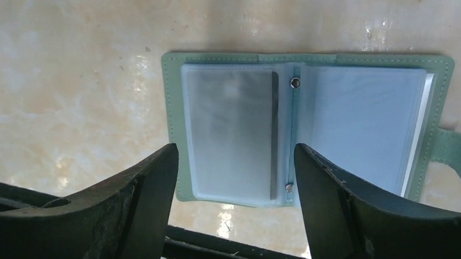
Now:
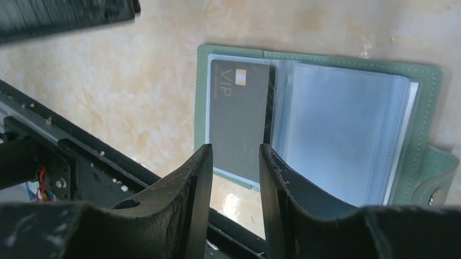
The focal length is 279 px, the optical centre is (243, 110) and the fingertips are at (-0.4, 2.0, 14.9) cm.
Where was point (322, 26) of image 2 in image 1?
[298, 19]
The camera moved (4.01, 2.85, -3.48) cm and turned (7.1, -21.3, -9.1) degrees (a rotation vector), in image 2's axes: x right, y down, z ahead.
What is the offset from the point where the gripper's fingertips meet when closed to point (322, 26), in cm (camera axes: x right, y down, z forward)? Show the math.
Same point in image 1: (298, 19)
Lens distortion: small
Without the rotation = (298, 19) rotated by (-7.1, 21.3, 9.1) degrees = (430, 64)
Shift in x = 430 - 322 = 108 px
Pixels from centre = 430 - 243 = 187 px
Depth = (focal length * move right - pixels from centre * move ahead) / shift = (279 * 4.01 - 187 * (-3.48)) / 108 = (1118.79 - (-650.76)) / 108 = 1769.55 / 108 = 16.4 cm
Right of the camera = (x - centre x) * depth / focal length = (322 - 243) * 16.4 / 279 = 4.6 cm
Down from the camera = (y - centre y) * depth / focal length = (26 - 110) * 16.4 / 279 = -4.9 cm
From the fingertips = (right, down, depth) - fingertips = (4.6, -4.9, 16.4) - (-0.4, 2.0, 14.9) = (5.0, -6.9, 1.5) cm
Is that point where the fingertips would close? no
